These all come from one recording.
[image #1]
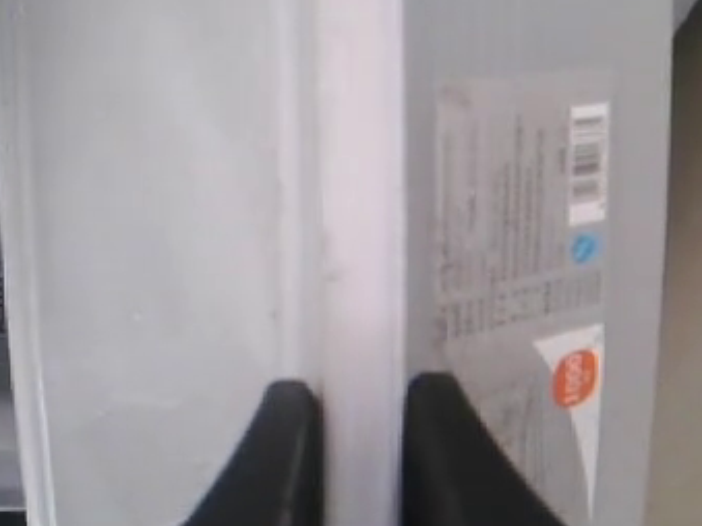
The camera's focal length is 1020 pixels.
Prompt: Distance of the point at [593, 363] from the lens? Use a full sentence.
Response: From the lens, the point at [593, 363] is about 15.6 centimetres away.

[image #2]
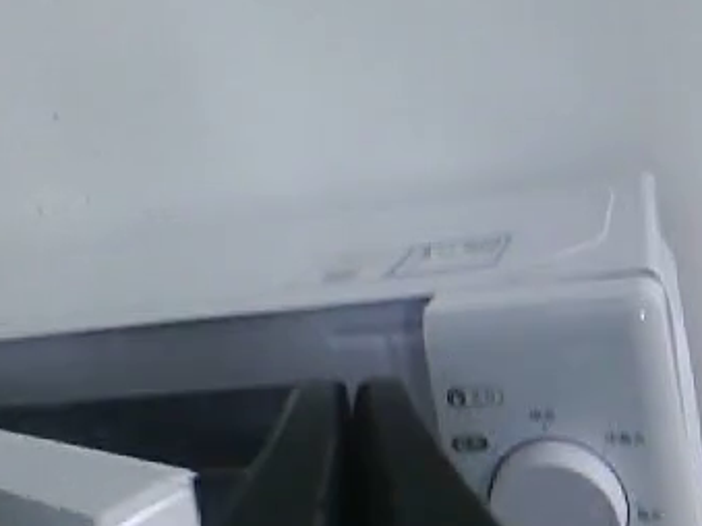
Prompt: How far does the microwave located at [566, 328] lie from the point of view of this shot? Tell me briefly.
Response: The depth of the microwave located at [566, 328] is 34.2 centimetres.

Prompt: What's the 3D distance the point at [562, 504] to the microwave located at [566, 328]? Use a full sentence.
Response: The distance from the point at [562, 504] to the microwave located at [566, 328] is 5.6 centimetres.

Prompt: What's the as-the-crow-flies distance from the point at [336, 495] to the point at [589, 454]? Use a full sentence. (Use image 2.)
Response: The real-world distance between the point at [336, 495] and the point at [589, 454] is approximately 26.8 centimetres.

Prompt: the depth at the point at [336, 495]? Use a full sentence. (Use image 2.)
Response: From where the picture was taken, the point at [336, 495] is about 9.3 centimetres away.

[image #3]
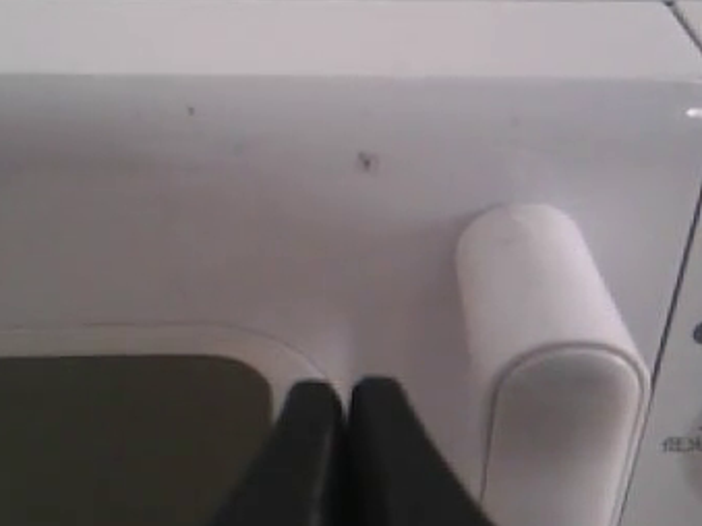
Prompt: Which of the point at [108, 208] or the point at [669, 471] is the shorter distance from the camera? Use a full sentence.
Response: Between the point at [108, 208] and the point at [669, 471], the one that comes first in depth is the point at [108, 208].

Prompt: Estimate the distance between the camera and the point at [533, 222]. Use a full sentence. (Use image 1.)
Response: The point at [533, 222] appears at a camera distance of 13.9 centimetres.

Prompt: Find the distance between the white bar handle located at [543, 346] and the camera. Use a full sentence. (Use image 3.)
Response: The white bar handle located at [543, 346] has a depth from the camera of 12.8 centimetres.

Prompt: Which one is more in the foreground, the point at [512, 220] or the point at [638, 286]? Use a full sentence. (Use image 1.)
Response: Of the point at [512, 220] and the point at [638, 286], the shallower in depth is the point at [512, 220].

